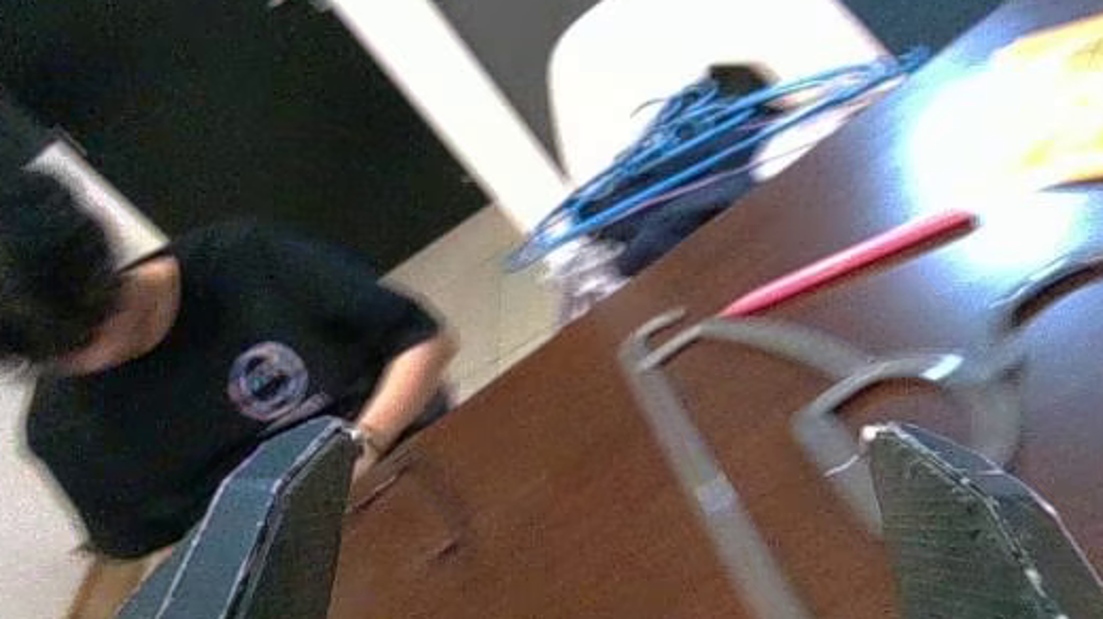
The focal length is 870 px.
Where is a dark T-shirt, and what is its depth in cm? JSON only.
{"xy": [287, 331], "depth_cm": 95.1}
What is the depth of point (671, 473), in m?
0.403
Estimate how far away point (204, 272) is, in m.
0.944
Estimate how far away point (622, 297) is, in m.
0.537
